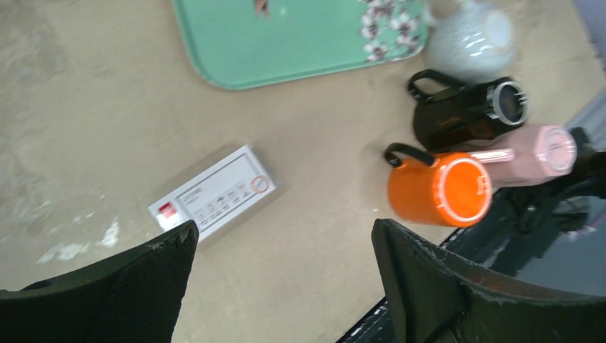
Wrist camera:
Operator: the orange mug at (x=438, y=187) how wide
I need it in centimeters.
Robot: 7.9
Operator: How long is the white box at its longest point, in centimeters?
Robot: 10.9
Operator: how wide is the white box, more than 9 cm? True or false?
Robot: False.
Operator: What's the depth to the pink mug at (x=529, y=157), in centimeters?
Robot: 34.1
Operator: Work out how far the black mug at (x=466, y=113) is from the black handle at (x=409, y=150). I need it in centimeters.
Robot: 7.2
